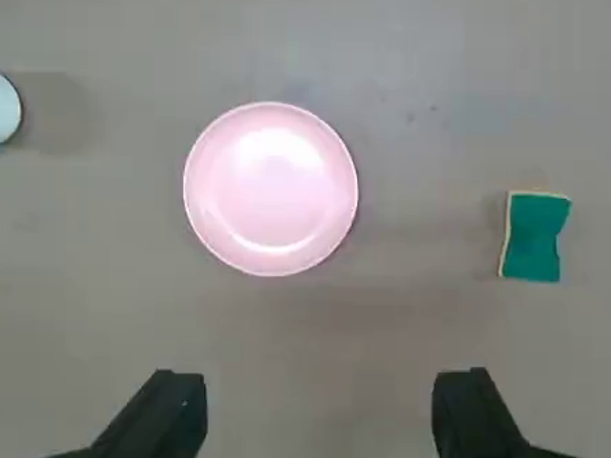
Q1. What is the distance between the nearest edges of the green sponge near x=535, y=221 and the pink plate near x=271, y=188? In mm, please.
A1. 171

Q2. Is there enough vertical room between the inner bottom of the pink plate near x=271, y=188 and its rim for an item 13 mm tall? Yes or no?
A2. Yes

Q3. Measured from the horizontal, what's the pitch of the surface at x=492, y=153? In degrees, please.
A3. 0

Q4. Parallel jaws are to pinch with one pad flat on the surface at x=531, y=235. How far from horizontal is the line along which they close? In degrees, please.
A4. 88

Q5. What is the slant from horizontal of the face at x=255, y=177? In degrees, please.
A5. 1

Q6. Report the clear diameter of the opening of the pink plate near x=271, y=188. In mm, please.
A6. 187

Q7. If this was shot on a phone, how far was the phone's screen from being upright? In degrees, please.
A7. 79

